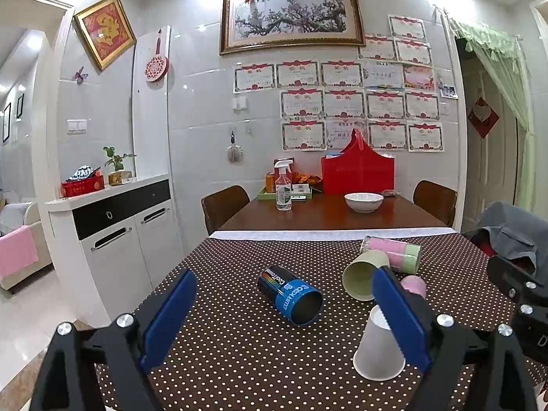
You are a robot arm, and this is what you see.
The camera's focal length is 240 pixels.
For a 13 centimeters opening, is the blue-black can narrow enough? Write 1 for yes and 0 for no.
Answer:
1
